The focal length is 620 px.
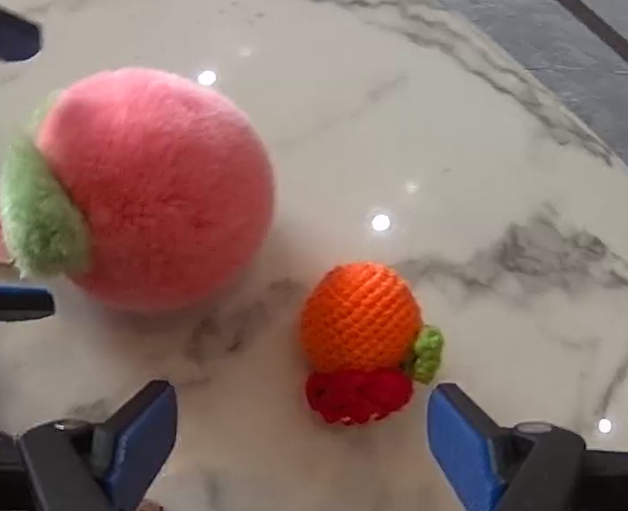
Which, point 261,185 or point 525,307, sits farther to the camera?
point 525,307

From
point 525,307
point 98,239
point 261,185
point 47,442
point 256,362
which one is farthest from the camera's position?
point 525,307

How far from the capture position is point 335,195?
0.260 m

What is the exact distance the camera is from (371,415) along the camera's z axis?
0.665ft

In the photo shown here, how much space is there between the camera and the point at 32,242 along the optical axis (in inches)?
6.47

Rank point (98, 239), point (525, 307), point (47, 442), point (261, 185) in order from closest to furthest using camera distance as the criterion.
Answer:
point (47, 442), point (98, 239), point (261, 185), point (525, 307)

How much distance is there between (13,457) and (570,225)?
0.861ft

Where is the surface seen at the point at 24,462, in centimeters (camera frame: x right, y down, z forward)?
(-4.5, 3.2, 8.8)

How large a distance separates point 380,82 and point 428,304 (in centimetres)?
10.8

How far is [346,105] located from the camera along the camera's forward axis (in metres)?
0.278

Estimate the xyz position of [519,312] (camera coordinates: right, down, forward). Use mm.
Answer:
(87, 24, 261)

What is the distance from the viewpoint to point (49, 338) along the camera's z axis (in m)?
0.210

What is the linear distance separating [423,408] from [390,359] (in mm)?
43

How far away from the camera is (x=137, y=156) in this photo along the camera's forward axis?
167 mm

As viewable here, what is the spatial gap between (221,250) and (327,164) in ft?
0.304

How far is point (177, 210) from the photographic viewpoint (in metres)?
0.172

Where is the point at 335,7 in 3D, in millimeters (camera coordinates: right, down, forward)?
(11, -124, 301)

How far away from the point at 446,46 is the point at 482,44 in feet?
0.078

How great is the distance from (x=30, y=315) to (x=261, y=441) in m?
0.097

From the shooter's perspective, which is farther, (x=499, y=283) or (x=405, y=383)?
(x=499, y=283)

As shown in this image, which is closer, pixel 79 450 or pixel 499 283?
pixel 79 450

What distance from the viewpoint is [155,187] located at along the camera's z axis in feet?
0.552

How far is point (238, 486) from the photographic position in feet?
0.680
